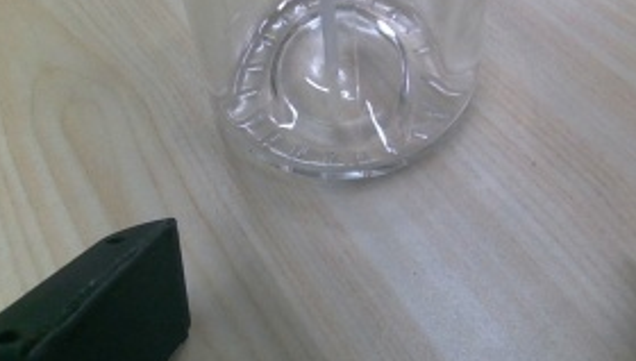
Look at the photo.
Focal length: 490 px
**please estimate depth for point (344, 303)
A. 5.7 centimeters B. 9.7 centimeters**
B

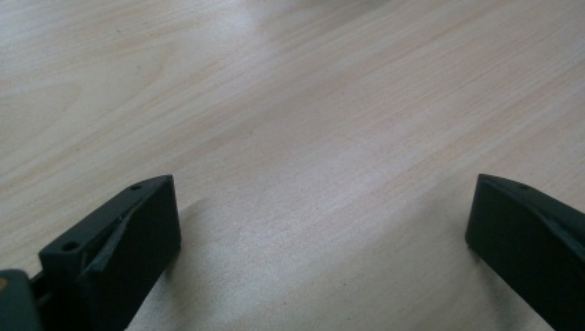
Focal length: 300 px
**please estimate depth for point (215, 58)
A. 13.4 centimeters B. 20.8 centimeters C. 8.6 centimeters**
A

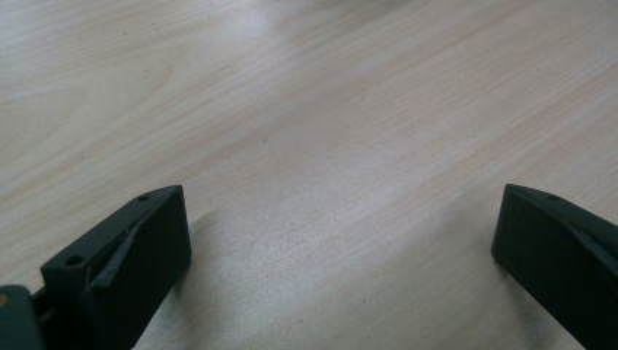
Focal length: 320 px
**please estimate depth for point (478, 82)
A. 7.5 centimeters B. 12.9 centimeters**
B

